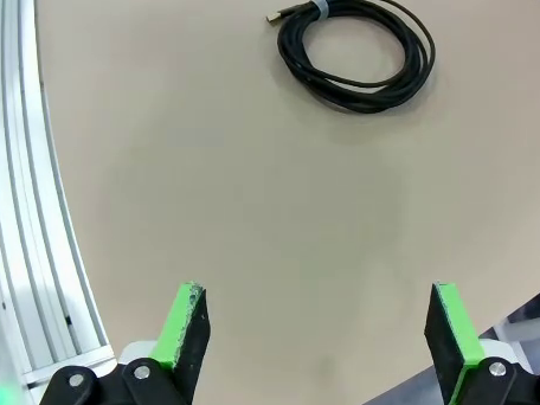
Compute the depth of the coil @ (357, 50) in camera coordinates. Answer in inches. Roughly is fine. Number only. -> 15
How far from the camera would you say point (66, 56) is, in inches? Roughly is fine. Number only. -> 14
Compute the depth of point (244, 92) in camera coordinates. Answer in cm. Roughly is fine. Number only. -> 35
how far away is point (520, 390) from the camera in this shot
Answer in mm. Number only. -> 84
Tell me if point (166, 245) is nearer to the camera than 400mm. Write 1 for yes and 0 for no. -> 1
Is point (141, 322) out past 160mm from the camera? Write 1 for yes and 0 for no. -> 1
